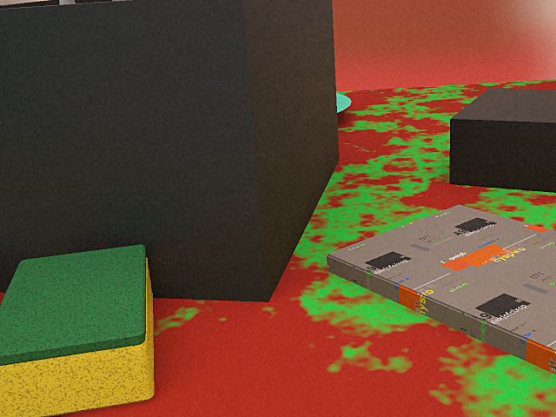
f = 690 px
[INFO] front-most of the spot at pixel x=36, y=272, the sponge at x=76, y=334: the sponge at x=76, y=334
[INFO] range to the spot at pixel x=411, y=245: 42.8 centimeters
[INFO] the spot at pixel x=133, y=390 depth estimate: 30.5 centimeters
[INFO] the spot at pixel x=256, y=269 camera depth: 38.9 centimeters
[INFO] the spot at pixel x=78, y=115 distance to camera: 38.0 centimeters
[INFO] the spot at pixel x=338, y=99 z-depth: 87.5 centimeters
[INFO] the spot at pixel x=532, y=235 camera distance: 42.8 centimeters
